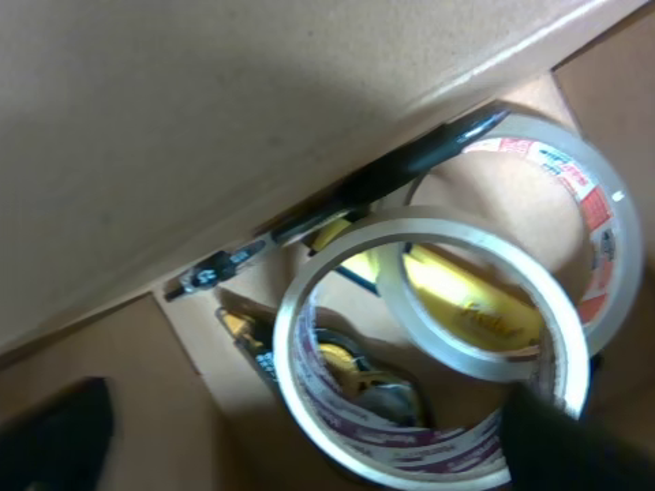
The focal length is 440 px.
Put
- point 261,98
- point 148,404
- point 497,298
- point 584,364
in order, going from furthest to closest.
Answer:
point 497,298, point 148,404, point 584,364, point 261,98

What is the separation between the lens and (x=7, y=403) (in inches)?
3.85

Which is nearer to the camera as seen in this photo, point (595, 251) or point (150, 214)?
point (150, 214)

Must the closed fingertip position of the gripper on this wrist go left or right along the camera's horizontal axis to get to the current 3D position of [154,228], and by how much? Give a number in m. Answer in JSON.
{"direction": "left", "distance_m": 0.026}

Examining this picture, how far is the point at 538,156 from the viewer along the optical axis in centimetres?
16.8

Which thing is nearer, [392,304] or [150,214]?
[150,214]

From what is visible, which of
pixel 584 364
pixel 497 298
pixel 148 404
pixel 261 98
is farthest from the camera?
pixel 497 298

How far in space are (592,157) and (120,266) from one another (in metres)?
0.159

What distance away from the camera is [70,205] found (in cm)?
8.4

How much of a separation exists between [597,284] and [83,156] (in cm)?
17.1

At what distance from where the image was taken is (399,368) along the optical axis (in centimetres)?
18.4

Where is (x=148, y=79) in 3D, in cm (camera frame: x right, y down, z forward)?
(-3.4, -3.1, 8.2)

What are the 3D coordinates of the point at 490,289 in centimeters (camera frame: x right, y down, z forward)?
(6.1, 1.7, 17.0)

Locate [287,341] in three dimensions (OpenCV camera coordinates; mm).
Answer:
(-13, 31, 142)

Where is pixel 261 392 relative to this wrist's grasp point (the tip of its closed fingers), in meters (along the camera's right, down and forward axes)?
(-0.022, 0.029, 0.093)

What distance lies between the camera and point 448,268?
168 millimetres

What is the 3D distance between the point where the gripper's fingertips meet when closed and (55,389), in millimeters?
68

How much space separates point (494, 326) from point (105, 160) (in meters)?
0.141

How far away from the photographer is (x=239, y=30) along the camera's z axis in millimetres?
79

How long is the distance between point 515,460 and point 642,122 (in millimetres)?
113

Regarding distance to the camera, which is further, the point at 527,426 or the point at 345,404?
the point at 345,404

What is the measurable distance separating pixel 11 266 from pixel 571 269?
184mm

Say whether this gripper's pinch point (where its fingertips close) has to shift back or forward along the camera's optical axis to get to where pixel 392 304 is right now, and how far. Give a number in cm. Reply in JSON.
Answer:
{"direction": "forward", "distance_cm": 6.2}

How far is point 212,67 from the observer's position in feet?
0.261

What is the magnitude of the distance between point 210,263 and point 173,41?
0.100 m

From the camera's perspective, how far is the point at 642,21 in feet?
0.399

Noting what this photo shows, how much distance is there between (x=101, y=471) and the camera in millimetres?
89
